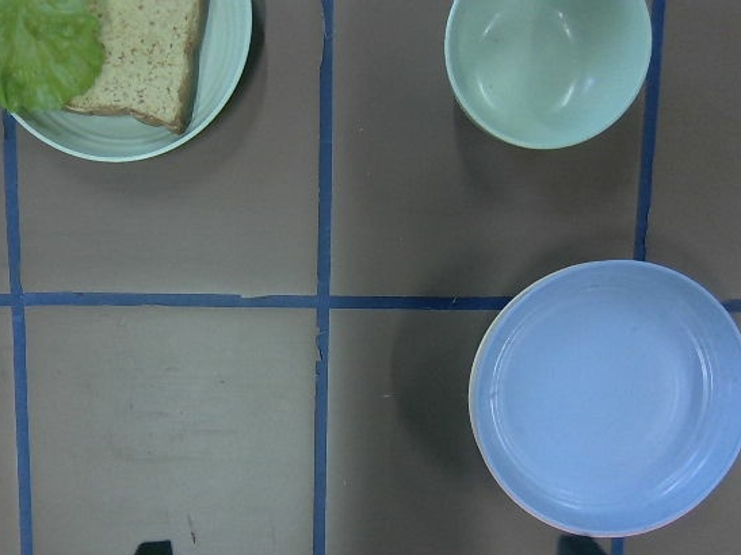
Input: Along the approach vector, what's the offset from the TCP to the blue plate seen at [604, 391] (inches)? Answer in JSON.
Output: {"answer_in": 12.9}
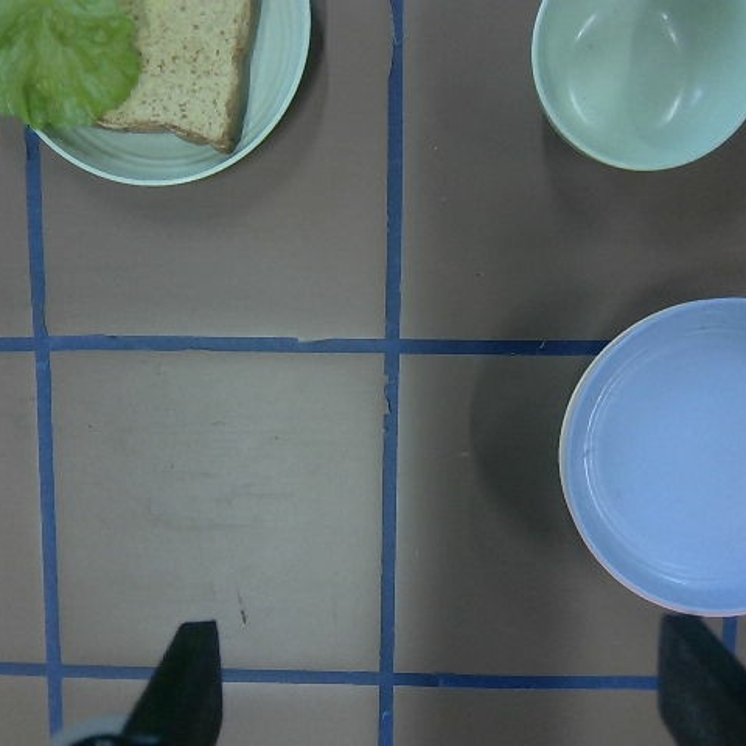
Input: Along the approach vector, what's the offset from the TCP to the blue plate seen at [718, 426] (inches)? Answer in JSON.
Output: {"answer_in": 12.9}
